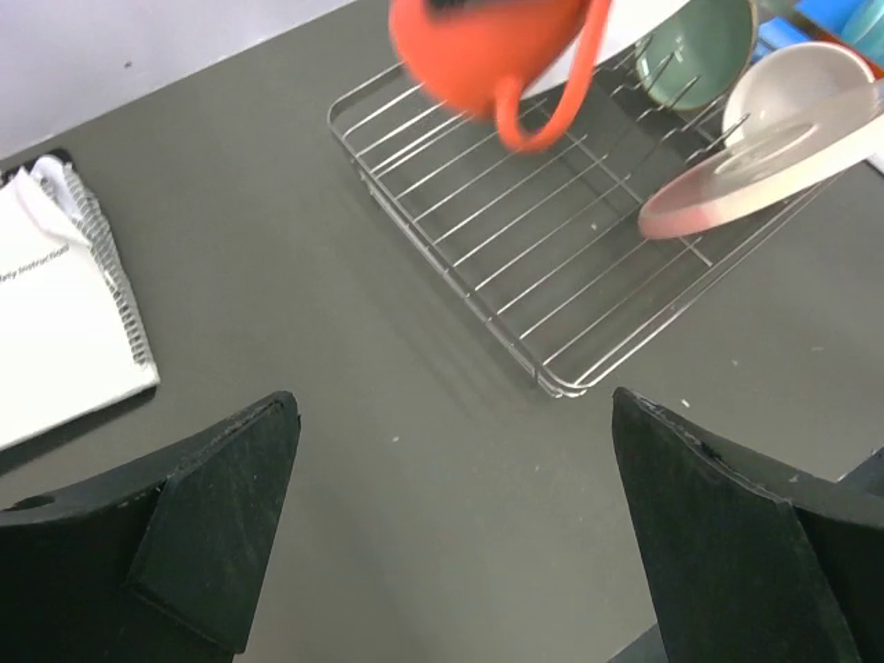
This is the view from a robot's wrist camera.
The mug at pixel (484, 49), the pink plate at pixel (753, 185): which is nearer to the fingertips?
mug
